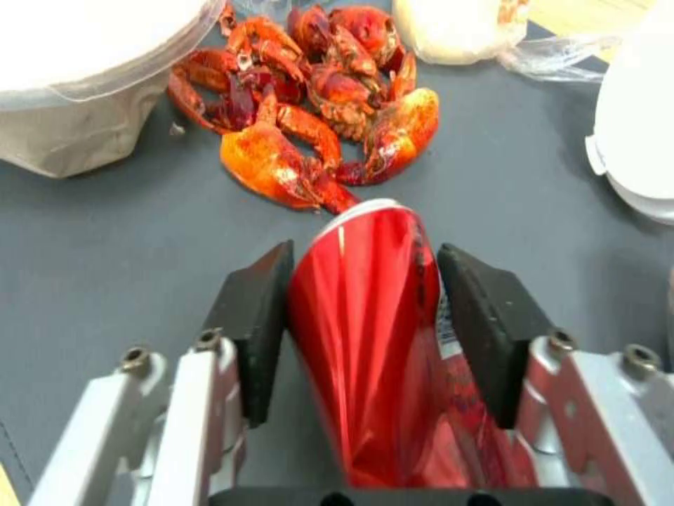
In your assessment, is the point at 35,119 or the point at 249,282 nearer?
the point at 249,282

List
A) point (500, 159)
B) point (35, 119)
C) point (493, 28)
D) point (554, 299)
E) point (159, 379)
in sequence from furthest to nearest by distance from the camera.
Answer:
point (493, 28) → point (500, 159) → point (554, 299) → point (35, 119) → point (159, 379)

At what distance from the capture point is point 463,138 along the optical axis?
19.8cm

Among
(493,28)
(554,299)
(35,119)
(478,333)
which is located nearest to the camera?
(478,333)

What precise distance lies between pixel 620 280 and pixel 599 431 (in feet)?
0.440

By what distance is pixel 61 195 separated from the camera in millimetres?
154

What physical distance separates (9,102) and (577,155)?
10.19 inches

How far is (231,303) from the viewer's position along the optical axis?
0.094 m

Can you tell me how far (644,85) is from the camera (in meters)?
0.175

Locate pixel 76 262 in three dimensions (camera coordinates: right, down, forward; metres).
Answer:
(-0.108, 0.003, 0.139)

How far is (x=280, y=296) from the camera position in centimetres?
10.5

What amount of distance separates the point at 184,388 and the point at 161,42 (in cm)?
8.5

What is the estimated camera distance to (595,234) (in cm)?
17.3

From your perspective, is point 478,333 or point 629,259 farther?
point 629,259

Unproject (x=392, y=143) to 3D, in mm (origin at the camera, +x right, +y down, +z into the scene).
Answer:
(27, -41, 168)

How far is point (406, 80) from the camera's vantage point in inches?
7.39

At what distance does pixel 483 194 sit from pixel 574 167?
6.5cm

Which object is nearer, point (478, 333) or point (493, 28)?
point (478, 333)

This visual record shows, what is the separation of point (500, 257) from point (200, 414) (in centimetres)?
14.3

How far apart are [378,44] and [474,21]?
0.251ft

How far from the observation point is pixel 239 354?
0.082 meters

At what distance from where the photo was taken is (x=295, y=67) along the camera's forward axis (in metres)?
0.181

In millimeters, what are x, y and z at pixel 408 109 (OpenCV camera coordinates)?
(35, -54, 171)
